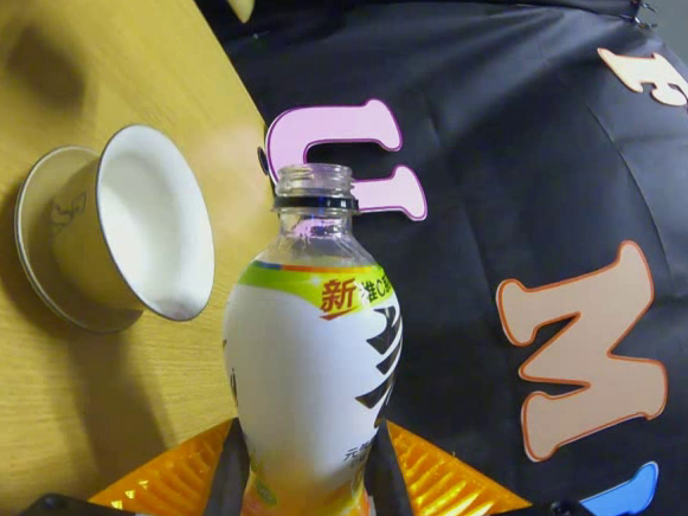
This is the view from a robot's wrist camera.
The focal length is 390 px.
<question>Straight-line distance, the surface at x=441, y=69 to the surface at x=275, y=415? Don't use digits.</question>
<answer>Thirty-six inches</answer>
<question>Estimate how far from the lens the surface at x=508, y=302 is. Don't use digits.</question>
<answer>Twenty-five inches</answer>
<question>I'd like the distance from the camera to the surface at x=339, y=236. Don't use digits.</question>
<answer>Five inches</answer>
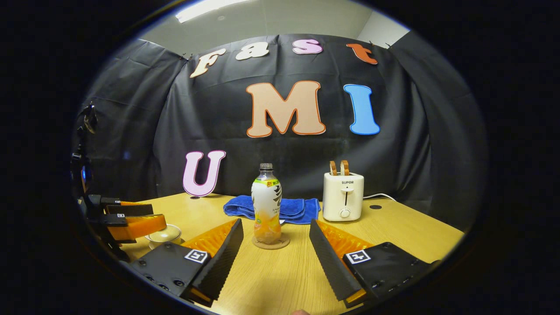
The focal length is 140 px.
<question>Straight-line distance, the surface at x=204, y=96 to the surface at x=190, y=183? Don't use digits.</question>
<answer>Twenty-seven inches</answer>
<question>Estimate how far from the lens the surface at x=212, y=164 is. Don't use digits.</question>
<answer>Thirty inches</answer>
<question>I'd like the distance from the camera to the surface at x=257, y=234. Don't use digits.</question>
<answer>Twelve inches</answer>
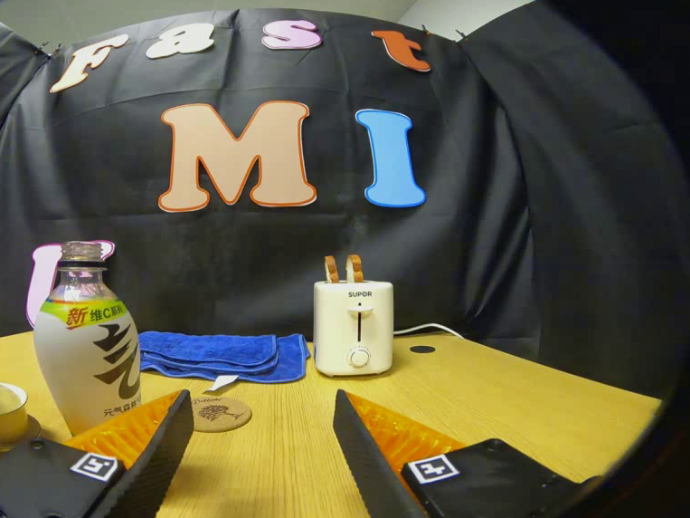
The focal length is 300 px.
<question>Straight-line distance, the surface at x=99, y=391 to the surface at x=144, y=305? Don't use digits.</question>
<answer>Twenty-six inches</answer>
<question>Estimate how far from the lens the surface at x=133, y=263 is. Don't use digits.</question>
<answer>Twenty-four inches</answer>
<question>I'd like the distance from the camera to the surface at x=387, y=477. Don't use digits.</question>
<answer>Three inches</answer>
